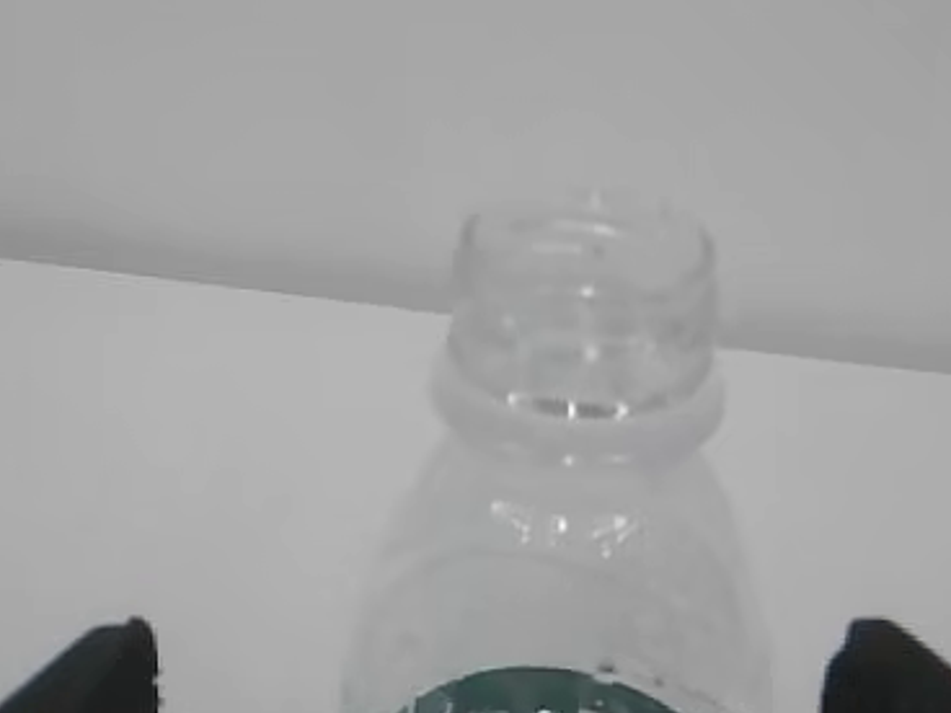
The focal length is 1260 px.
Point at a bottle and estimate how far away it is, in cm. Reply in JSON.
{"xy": [611, 654], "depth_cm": 32.5}
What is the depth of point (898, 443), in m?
0.40
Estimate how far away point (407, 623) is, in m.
0.33
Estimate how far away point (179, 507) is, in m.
0.37
